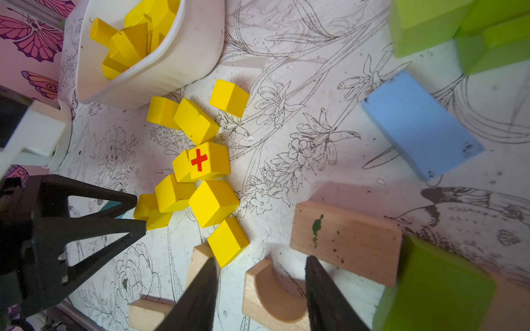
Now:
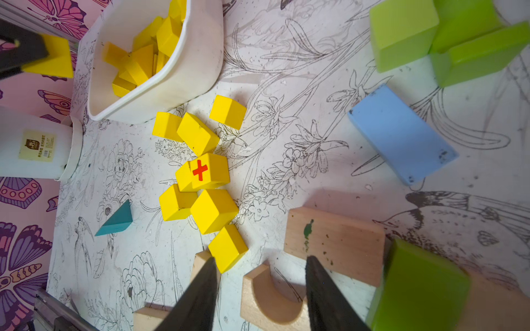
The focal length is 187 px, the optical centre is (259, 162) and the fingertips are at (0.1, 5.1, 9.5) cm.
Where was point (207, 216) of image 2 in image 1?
[207, 209]
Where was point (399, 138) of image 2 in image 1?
[418, 130]
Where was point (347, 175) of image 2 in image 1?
[357, 168]
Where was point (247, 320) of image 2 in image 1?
[249, 316]
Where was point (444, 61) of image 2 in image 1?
[474, 45]
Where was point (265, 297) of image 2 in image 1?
[267, 293]
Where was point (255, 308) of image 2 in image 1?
[258, 305]
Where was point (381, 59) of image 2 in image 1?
[403, 41]
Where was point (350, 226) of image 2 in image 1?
[363, 223]
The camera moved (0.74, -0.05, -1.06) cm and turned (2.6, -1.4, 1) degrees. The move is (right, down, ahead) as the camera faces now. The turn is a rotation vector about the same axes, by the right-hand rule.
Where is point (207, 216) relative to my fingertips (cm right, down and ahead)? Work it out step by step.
Match in image 1: (207, 209)
Lens distortion: small
Without the rotation = (207, 209) rotated by (-2.6, 1.4, -1) degrees = (212, 219)
Parallax in x = 212 - 207 = 5 px, too small to triangulate
Estimated depth ≈ 17.8 cm
Right of the camera ≈ -5.0 cm
Down from the camera ≈ 4.9 cm
From the fingertips = (right, down, depth) - fingertips = (-5.0, 4.9, 17.8) - (0.1, 5.1, 9.5) = (-5.1, -0.2, 8.3) cm
Would closing now pinch that exact spot? no
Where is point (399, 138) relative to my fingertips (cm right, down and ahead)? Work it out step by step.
Match in image 1: (418, 130)
Lens distortion: small
Without the rotation = (418, 130) rotated by (-2.6, 1.4, -1) degrees = (424, 135)
Parallax in x = 424 - 399 = 25 px
Pixels from centre = 424 - 259 = 165 px
Depth = (focal length * move right - pixels from centre * move ahead) / parallax = (187 * 0.74 - 165 * (-1.06)) / 25 = (138.38 - (-174.9)) / 25 = 313.28 / 25 = 12.5 cm
Right of the camera ≈ 9.3 cm
Down from the camera ≈ -1.4 cm
From the fingertips = (right, down, depth) - fingertips = (9.3, -1.4, 12.5) - (0.1, 5.1, 9.5) = (9.2, -6.5, 3.0) cm
Would closing now pinch that exact spot? no
